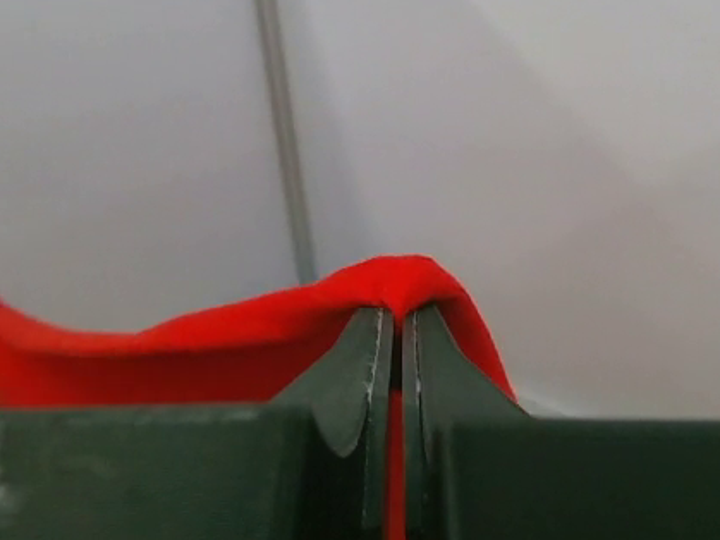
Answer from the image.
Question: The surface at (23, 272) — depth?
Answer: 36.9 inches

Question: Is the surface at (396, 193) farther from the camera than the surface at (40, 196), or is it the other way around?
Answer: The surface at (396, 193)

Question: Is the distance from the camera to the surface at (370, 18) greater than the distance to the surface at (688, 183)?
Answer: Yep

